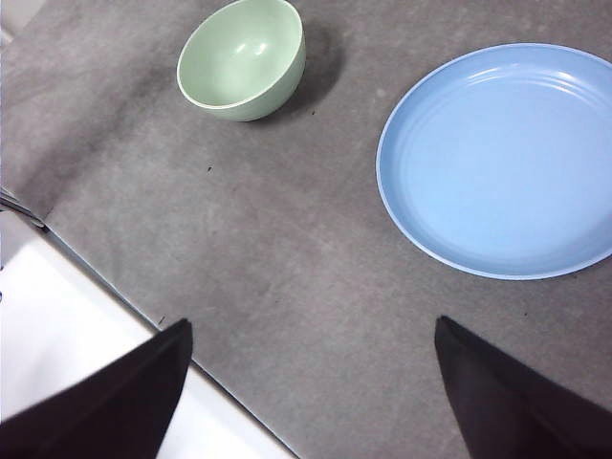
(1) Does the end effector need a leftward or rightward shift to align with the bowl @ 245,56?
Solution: left
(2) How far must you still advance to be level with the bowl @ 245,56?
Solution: about 41.2cm
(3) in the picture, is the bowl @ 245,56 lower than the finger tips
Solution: no
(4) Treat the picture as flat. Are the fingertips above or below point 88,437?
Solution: above
